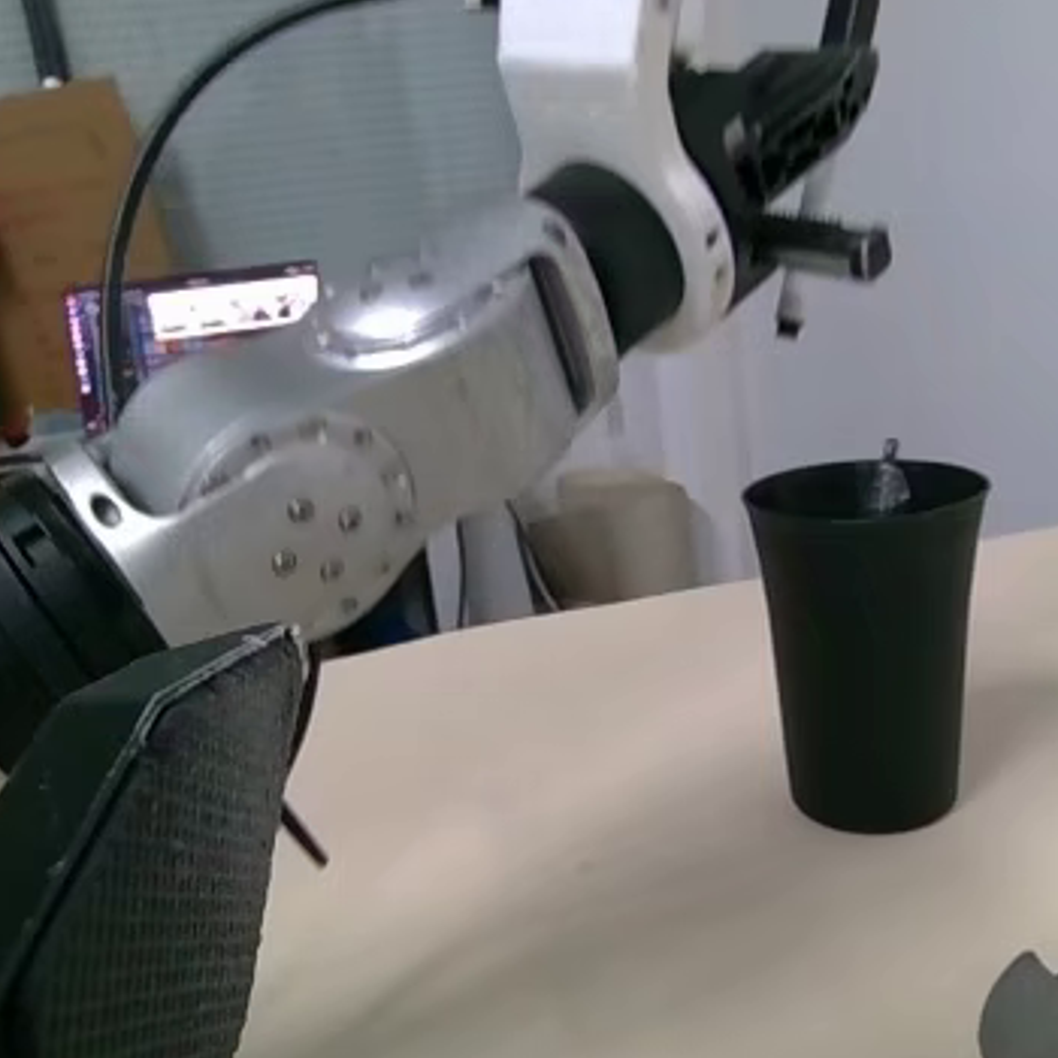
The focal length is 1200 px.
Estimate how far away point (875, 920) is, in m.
0.360
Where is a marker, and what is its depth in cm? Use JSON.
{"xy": [847, 28], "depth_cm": 34.0}
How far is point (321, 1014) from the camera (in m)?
0.350
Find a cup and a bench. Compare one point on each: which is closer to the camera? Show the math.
Cup: pixel (872, 645), depth ≈ 38.9 cm
Bench: pixel (618, 1020), depth ≈ 33.0 cm
Compare the depths: 33.0 < 38.9
Answer: bench
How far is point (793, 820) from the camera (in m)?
0.425
